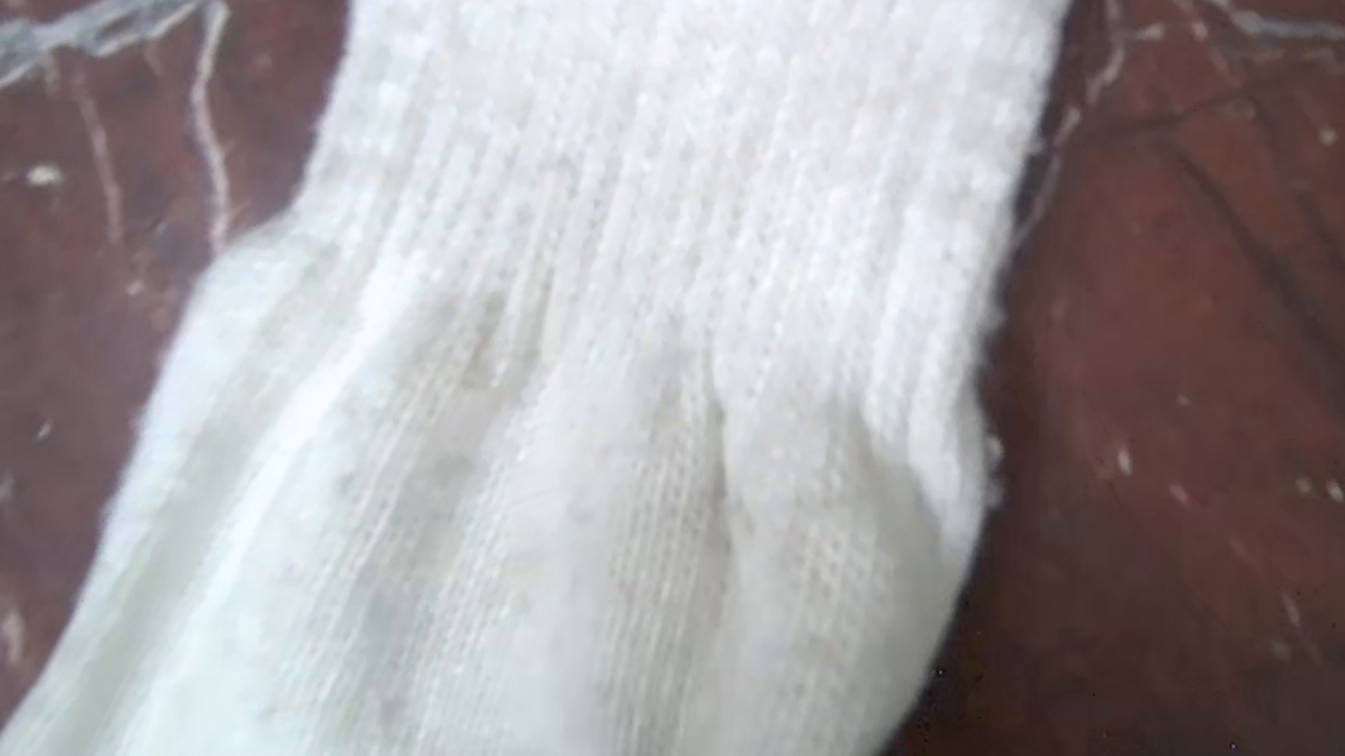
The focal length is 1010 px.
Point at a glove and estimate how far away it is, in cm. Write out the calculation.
Location: (545, 527)
Endpoints: (158, 385), (887, 738)
Size in pixels = √((887 - 158)² + (738 - 385)²) = 810 px
Physical size ≈ 8.2 cm
Depth = focal length × physical size / size in pixels = 1010 × 8.2 / 810 = 10.2 cm
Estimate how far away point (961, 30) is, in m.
0.10
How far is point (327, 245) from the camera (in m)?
0.10
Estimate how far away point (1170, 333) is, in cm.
10.0
